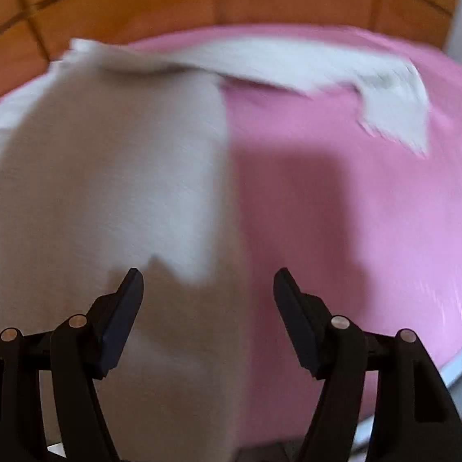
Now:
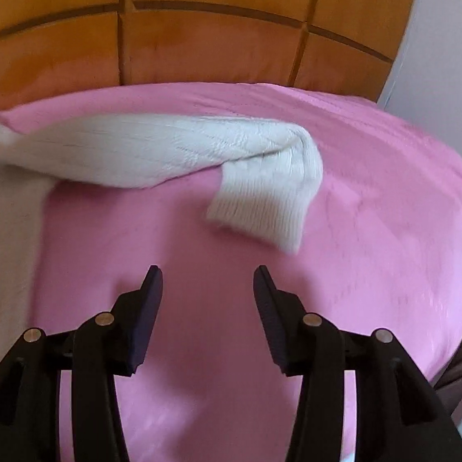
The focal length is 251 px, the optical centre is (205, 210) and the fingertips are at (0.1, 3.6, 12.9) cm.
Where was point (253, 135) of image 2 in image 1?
[373, 60]
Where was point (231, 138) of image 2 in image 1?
[357, 61]
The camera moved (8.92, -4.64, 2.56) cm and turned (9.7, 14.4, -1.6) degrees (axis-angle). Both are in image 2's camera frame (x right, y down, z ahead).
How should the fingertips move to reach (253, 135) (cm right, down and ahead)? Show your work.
Same point in image 1: (373, 60)
Lens distortion: too large to triangulate
Depth ~ 23.0 cm
Right of the camera ~ 4.6 cm
Down from the camera ~ -7.2 cm
Offset = (right, down, depth) - fingertips = (4.6, -7.2, 23.0) - (0.1, 3.6, 12.9) = (4.5, -10.8, 10.1) cm
Between the fingers? no
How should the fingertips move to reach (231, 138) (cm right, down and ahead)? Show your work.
Same point in image 1: (357, 61)
Lens distortion: too large to triangulate
Depth ~ 22.5 cm
Right of the camera ~ 2.4 cm
Down from the camera ~ -6.7 cm
Offset = (right, down, depth) - fingertips = (2.4, -6.7, 22.5) - (0.1, 3.6, 12.9) = (2.3, -10.3, 9.6) cm
Between the fingers? no
